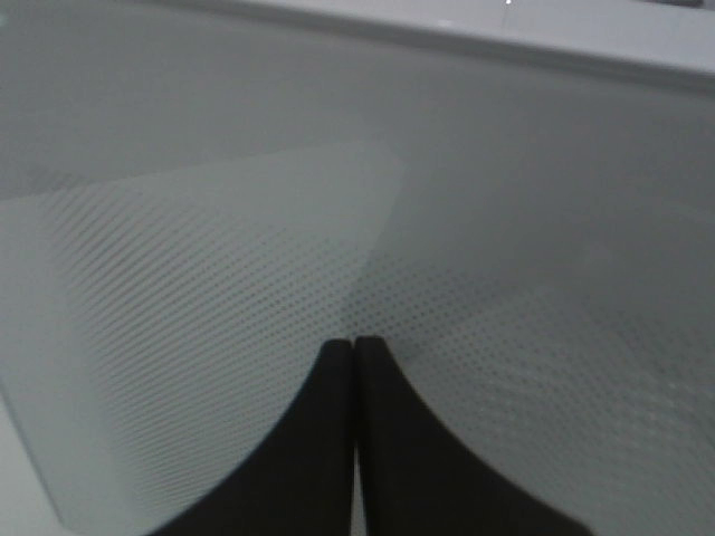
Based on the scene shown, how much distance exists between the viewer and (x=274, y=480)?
6.9 cm

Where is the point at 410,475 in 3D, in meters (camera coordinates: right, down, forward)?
(0.007, 0.029, 0.070)

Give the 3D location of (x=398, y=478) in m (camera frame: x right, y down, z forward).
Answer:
(0.005, 0.029, 0.069)

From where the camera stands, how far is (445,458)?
2.90 inches

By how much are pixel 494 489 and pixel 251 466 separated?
3.1 centimetres

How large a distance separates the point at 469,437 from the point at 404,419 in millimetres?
64

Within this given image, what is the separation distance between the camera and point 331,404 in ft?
0.294

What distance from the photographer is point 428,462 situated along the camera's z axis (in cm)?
7.3

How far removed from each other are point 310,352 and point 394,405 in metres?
0.057

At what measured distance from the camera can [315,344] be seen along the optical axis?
14.1cm

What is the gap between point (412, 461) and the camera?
73mm

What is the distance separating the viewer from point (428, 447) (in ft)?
0.252

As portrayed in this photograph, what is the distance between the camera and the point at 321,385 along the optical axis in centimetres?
9.6

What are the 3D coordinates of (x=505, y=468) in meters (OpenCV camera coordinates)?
(0.038, 0.057, 0.141)

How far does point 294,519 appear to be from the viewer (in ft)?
0.198
